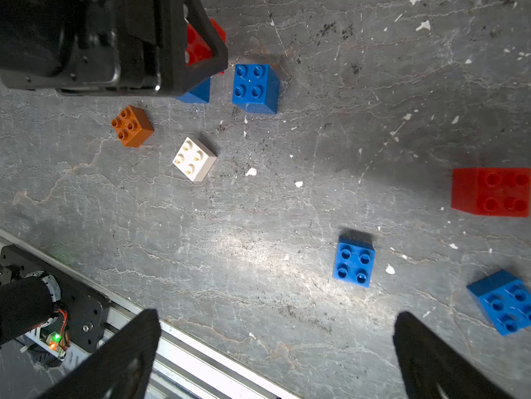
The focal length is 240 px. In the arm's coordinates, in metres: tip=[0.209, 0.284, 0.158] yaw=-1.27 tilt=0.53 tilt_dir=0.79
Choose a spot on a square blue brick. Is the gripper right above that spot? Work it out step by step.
Square blue brick: at (355, 256)
Spot straight below the gripper: (321, 239)
Gap right in the image ≈ 0.031 m
Gap up in the image ≈ -0.008 m
Image right, in the arm's axes = (cos(yaw), sin(yaw)) = (cos(-1.27), sin(-1.27)) = (0.296, -0.955)
Image up, in the arm's axes = (-sin(yaw), cos(yaw)) = (0.955, 0.296)
Move = gap right × image right + gap up × image up = 0.031 × (0.296, -0.955) + (-0.008) × (0.955, 0.296) = (0.002, -0.032) m
Target = tip + move = (0.209, 0.284) + (0.002, -0.032) = (0.211, 0.252) m
Distance to move = √(0.002² + (-0.032)²) = 0.032 m
Lined up (within 0.02 m)? 0.032 ≥ 0.02, so no
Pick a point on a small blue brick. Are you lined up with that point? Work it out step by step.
Small blue brick: at (505, 301)
Spot straight below the gripper: (321, 239)
Gap right in the image ≈ 0.141 m
Gap up in the image ≈ -0.031 m
Image right, in the arm's axes = (cos(yaw), sin(yaw)) = (cos(-1.27), sin(-1.27)) = (0.296, -0.955)
Image up, in the arm's axes = (-sin(yaw), cos(yaw)) = (0.955, 0.296)
Move = gap right × image right + gap up × image up = 0.141 × (0.296, -0.955) + (-0.031) × (0.955, 0.296) = (0.012, -0.144) m
Target = tip + move = (0.209, 0.284) + (0.012, -0.144) = (0.221, 0.140) m
Distance to move = √(0.012² + (-0.144)²) = 0.144 m
Lined up (within 0.02 m)? 0.144 ≥ 0.02, so no
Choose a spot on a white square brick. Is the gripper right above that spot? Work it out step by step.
White square brick: at (195, 159)
Spot straight below the gripper: (321, 239)
Gap right in the image ≈ -0.126 m
Gap up in the image ≈ 0.074 m
Image right, in the arm's axes = (cos(yaw), sin(yaw)) = (cos(-1.27), sin(-1.27)) = (0.296, -0.955)
Image up, in the arm's axes = (-sin(yaw), cos(yaw)) = (0.955, 0.296)
Move = gap right × image right + gap up × image up = -0.126 × (0.296, -0.955) + 0.074 × (0.955, 0.296) = (0.033, 0.142) m
Target = tip + move = (0.209, 0.284) + (0.033, 0.142) = (0.242, 0.426) m
Distance to move = √(0.033² + 0.142²) = 0.146 m
Lined up (within 0.02 m)? 0.146 ≥ 0.02, so no
